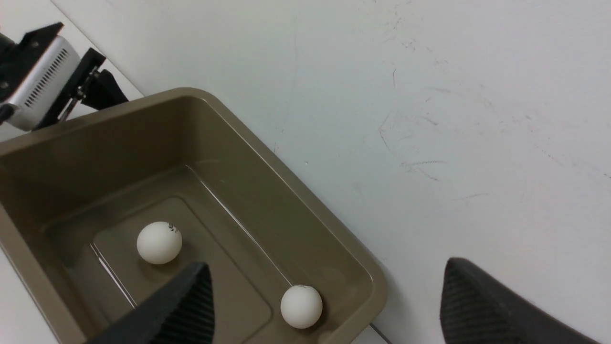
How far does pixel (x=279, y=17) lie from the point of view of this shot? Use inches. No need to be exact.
Approx. 14 inches.
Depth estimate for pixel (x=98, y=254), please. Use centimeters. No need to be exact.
Approx. 43 centimeters.
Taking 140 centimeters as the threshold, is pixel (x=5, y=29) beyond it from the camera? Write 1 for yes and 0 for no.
0
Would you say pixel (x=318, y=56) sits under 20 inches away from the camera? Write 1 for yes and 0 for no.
1
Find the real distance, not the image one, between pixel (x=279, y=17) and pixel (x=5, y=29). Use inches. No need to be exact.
Approx. 18 inches.
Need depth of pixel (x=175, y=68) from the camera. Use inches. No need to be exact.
Approx. 20 inches.
